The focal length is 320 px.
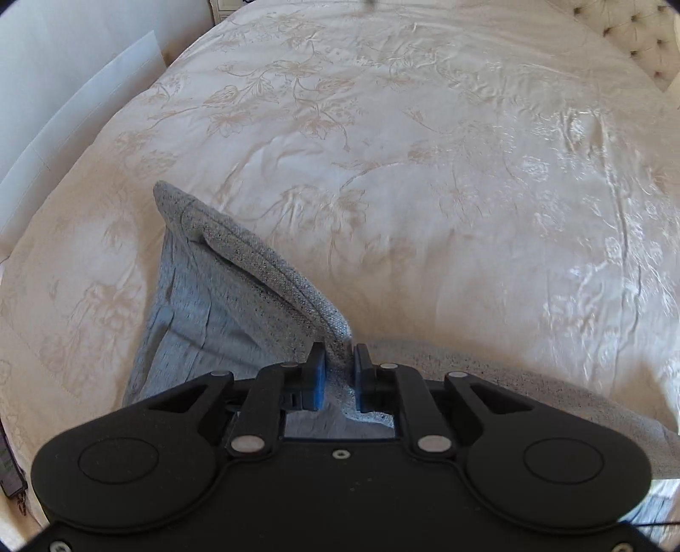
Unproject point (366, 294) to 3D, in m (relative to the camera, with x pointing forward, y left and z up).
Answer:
(0.306, -0.023, -0.016)

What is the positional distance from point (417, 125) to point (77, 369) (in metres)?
0.53

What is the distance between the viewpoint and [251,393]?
0.269 feet

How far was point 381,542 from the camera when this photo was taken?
1.43 inches

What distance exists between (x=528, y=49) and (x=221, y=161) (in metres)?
0.83

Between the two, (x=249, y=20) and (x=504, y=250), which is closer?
(x=504, y=250)

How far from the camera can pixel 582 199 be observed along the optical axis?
38.8cm

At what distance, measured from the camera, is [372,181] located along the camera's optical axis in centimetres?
35.1

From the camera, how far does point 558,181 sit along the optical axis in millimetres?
394

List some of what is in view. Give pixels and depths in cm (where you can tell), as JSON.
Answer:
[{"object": "white wall panel", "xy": [63, 119]}, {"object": "grey speckled pants", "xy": [238, 297]}, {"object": "cream floral bedspread", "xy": [425, 169], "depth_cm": 36.5}]

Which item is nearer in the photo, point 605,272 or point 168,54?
point 605,272

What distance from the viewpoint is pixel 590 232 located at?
36.4cm

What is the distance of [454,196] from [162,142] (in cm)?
39.1

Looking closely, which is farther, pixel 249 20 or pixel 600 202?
pixel 249 20

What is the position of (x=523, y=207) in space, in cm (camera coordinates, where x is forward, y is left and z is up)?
(36.3, -23.8, 9.3)

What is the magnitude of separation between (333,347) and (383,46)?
57.9 centimetres

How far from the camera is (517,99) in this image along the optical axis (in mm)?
464

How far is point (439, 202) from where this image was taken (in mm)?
349
